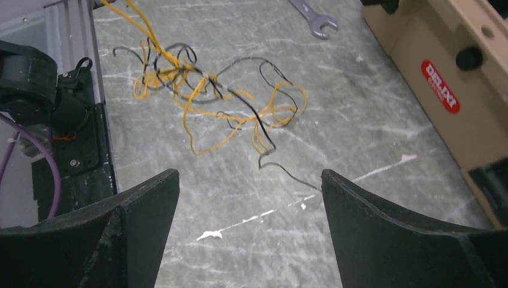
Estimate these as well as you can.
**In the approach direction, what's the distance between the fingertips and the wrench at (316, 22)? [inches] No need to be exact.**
about 15 in

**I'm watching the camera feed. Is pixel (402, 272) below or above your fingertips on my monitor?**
below

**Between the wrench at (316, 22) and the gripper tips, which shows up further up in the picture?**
the wrench at (316, 22)

